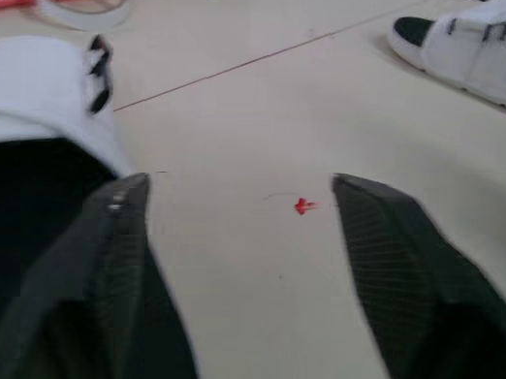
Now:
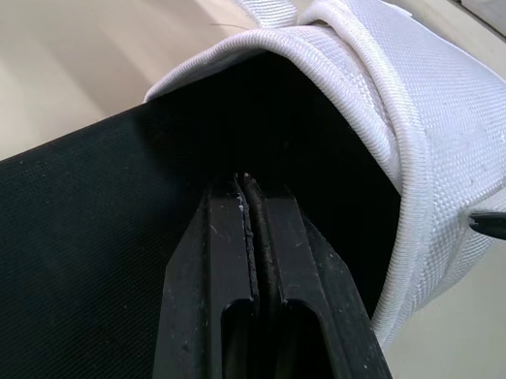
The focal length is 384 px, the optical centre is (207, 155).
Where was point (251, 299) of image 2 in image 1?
on the gripper
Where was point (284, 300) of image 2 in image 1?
on the gripper
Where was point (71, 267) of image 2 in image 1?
out of view
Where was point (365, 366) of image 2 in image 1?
on the gripper
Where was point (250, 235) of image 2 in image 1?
on the gripper
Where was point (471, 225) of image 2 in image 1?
on the gripper
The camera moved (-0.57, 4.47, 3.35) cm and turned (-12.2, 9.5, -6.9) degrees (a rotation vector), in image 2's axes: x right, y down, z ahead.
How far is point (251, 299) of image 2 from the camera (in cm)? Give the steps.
Match in image 1: it moves with the camera, so can't triangulate
Depth by eye ≈ 5.8 cm
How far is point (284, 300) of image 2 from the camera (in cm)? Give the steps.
Match in image 1: it moves with the camera, so can't triangulate
Depth by eye ≈ 5.7 cm
